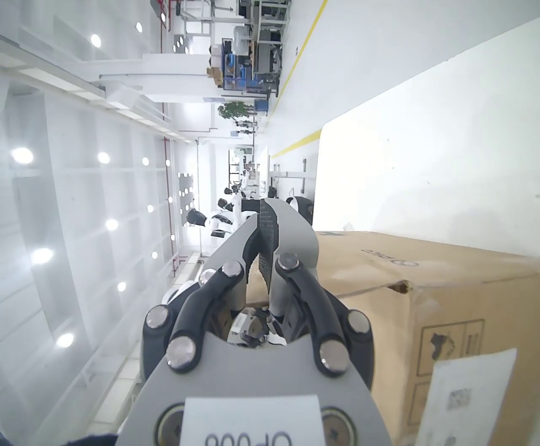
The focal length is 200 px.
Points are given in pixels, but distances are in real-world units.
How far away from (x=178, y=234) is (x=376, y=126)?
787.6 cm

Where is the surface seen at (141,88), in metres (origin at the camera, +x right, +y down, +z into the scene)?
(-2.925, -3.090, 4.788)

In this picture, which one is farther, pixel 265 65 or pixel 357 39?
pixel 265 65

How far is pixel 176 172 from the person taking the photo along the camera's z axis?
290.59 inches

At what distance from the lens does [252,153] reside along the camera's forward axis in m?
7.072

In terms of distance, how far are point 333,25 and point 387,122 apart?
2251mm

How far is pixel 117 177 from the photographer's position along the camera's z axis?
4934mm

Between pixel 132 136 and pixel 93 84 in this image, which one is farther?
pixel 132 136

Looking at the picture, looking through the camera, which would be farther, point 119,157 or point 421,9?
point 119,157

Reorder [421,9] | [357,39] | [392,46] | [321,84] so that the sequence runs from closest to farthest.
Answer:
[421,9], [392,46], [357,39], [321,84]

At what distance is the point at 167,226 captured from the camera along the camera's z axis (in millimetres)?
7312

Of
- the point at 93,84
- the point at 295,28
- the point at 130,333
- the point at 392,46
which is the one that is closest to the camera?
the point at 392,46

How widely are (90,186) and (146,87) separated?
107.54 inches

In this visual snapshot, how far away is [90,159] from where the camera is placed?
4.123 meters

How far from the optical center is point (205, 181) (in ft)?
24.361

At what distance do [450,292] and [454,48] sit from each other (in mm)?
1180

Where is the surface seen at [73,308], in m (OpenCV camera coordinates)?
(-3.555, 1.758, 3.629)

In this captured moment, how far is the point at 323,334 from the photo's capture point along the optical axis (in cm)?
6.1

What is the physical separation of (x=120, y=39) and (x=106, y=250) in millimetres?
4904

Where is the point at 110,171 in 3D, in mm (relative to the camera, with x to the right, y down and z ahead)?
(-3569, -1019, 4693)

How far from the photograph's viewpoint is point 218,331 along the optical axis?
3.06 inches

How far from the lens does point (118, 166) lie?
496.9 cm

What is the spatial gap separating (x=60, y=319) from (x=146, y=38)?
23.195ft
